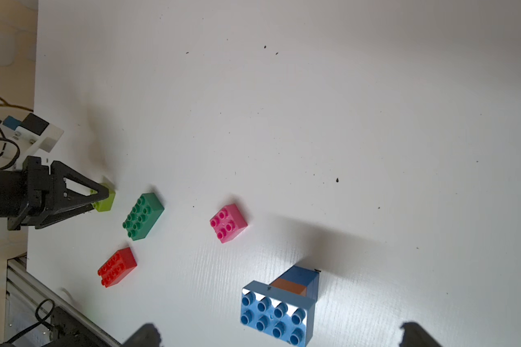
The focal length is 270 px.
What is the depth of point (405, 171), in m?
0.249
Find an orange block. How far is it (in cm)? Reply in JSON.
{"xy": [284, 285], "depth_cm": 25.6}
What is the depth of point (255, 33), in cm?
31.0
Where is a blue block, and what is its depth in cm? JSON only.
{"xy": [276, 312], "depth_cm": 22.7}
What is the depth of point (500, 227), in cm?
22.1
